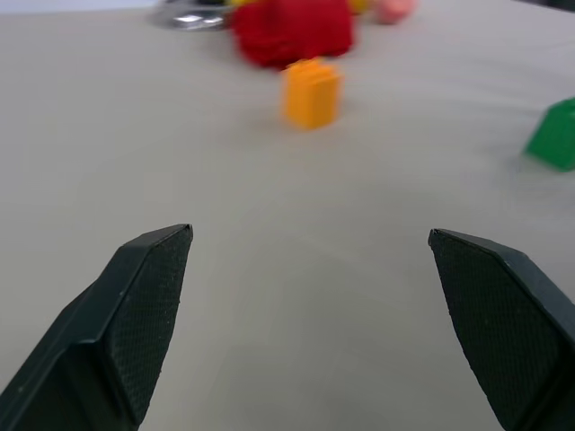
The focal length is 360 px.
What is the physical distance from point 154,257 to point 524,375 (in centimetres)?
7.5

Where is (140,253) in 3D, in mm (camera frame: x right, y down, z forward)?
(-30, 7, 72)

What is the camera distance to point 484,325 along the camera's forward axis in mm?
75

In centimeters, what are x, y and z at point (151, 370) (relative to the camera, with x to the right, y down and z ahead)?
(-2.8, 3.1, 7.2)

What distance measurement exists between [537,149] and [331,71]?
157mm

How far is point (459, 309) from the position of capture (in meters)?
0.085

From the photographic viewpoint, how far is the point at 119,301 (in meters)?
0.061

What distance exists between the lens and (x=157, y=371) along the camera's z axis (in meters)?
0.076

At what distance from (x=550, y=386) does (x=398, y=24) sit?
55.9 cm

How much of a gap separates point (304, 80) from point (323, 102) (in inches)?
0.86

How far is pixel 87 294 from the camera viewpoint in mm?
63

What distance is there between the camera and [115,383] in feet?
0.196

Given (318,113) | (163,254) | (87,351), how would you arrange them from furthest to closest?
(318,113), (163,254), (87,351)

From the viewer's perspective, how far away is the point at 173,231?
0.090m

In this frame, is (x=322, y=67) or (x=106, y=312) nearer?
(x=106, y=312)

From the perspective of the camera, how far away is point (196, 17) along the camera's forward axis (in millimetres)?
483

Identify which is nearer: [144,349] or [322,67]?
[144,349]

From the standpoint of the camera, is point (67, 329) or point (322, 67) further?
point (322, 67)

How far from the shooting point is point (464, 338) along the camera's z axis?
0.081 metres

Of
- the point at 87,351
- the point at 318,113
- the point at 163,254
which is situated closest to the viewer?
the point at 87,351

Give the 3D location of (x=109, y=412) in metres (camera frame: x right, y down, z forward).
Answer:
(-0.031, 0.034, 0.061)

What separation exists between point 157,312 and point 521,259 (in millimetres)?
76
